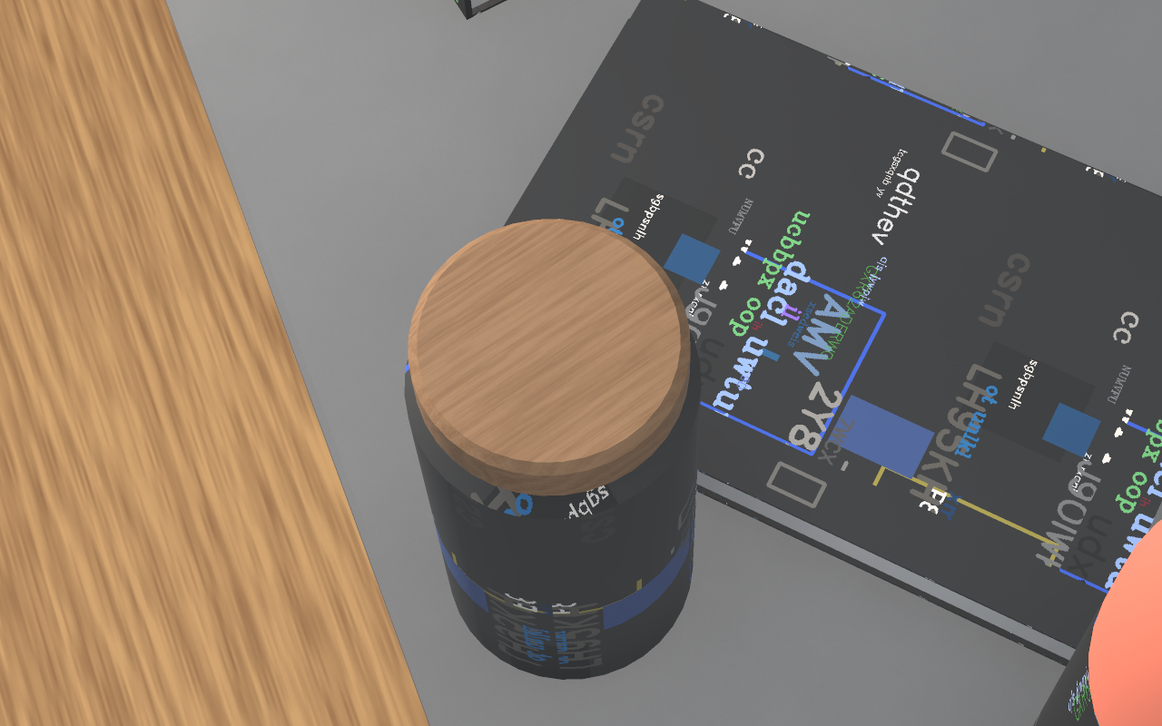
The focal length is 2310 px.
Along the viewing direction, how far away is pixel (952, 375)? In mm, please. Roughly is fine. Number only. 593
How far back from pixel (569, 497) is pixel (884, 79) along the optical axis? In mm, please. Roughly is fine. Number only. 164
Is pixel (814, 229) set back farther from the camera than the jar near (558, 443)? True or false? True
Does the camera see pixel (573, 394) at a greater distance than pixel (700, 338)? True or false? False
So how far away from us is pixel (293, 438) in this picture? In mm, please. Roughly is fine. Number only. 1635
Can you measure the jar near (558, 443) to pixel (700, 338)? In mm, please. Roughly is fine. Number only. 151
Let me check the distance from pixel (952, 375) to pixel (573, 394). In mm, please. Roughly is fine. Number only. 166
